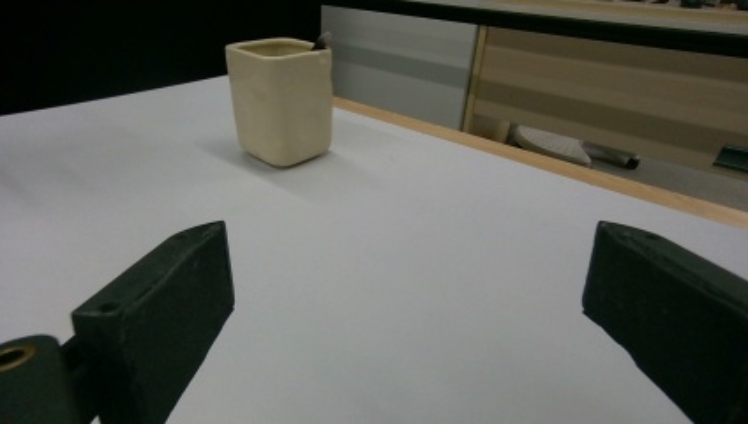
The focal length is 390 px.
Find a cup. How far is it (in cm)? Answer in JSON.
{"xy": [281, 99], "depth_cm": 34.4}
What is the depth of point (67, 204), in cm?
31.3
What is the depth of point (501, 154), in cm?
49.8
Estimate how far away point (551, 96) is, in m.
1.361
